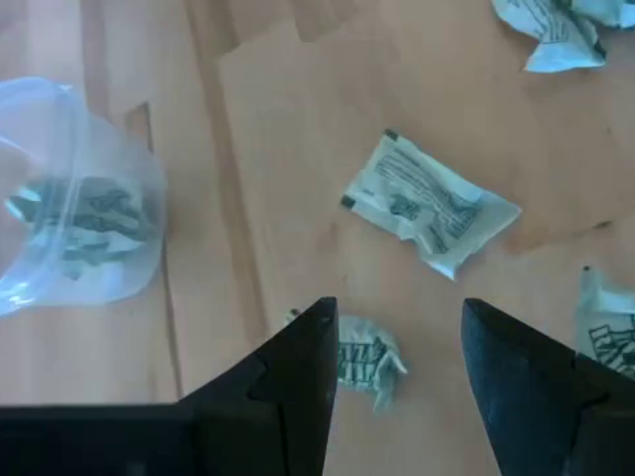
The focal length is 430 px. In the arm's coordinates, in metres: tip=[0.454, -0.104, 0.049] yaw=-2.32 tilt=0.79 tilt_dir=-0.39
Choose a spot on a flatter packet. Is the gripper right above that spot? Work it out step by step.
Flatter packet: pixel (409, 196)
Going straight down, the gripper lands at: (428, 336)
Gap right in the image ~ -0.003 m
Gap up in the image ~ 0.047 m
Image right, in the arm's axes = (cos(yaw), sin(yaw)) = (cos(-2.32), sin(-2.32)) = (-0.681, -0.732)
Image up, in the arm's axes = (-sin(yaw), cos(yaw)) = (0.732, -0.681)
Move = gap right * image right + gap up * image up = -0.003 * (-0.681, -0.732) + 0.047 * (0.732, -0.681) = (0.036, -0.030) m
Target = tip + move = (0.454, -0.104) + (0.036, -0.030) = (0.490, -0.134) m
Length of the move = sqrt(0.036**2 + (-0.030)**2) = 0.047 m
Lined up (within 0.02 m)? 0.047 >= 0.02, so no
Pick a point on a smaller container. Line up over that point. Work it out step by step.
Smaller container: pixel (50, 185)
Going straight down, the gripper lands at: (428, 336)
Gap right in the image ~ -0.113 m
Gap up in the image ~ 0.048 m
Image right, in the arm's axes = (cos(yaw), sin(yaw)) = (cos(-2.32), sin(-2.32)) = (-0.681, -0.732)
Image up, in the arm's axes = (-sin(yaw), cos(yaw)) = (0.732, -0.681)
Move = gap right * image right + gap up * image up = -0.113 * (-0.681, -0.732) + 0.048 * (0.732, -0.681) = (0.112, 0.050) m
Target = tip + move = (0.454, -0.104) + (0.112, 0.050) = (0.566, -0.054) m
Length of the move = sqrt(0.112**2 + 0.050**2) = 0.123 m
Lined up before moving (within 0.02 m)? 0.123 >= 0.02, so no
